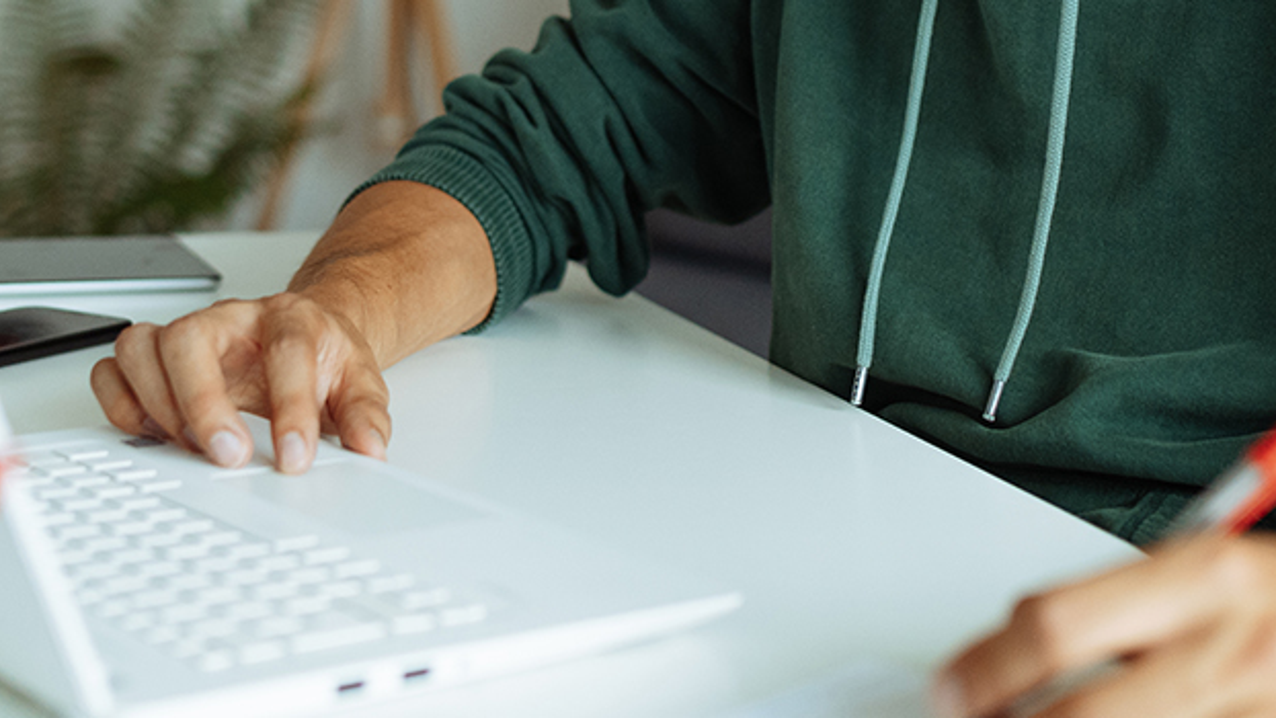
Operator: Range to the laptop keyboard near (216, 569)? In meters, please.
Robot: 0.905 meters.
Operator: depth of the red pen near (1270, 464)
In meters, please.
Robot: 0.751 meters.
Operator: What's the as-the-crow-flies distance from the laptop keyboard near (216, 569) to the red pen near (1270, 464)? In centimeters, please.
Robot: 40.9 centimeters.
